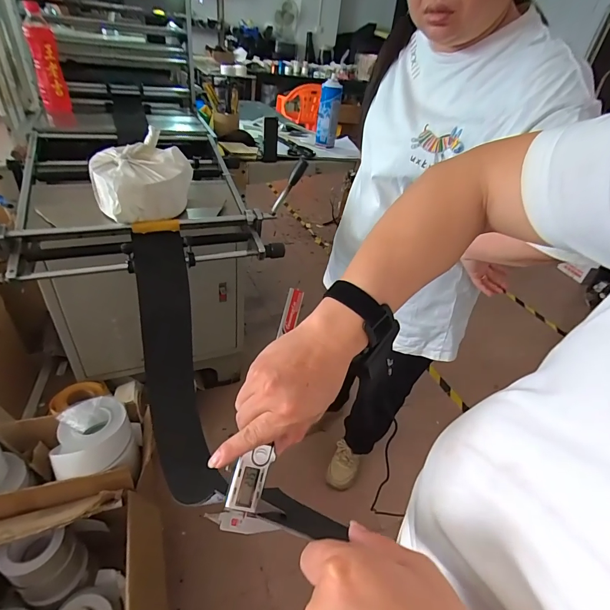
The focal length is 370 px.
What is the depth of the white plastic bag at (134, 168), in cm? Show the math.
Edge pixels: (88, 173), (193, 173)
True size: about 18.7 cm
Size in the image = 193 - 88 = 105 px
Depth = focal length * true size / size in the image = 370 * 18.7 / 105 = 65.9 cm
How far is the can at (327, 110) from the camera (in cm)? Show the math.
Edge pixels: (334, 74), (323, 146)
True size: about 22.2 cm
Size in the image = sqrt((334 - 323)^2 + (146 - 74)^2) = 73 px
Depth = focal length * true size / size in the image = 370 * 22.2 / 73 = 112.5 cm
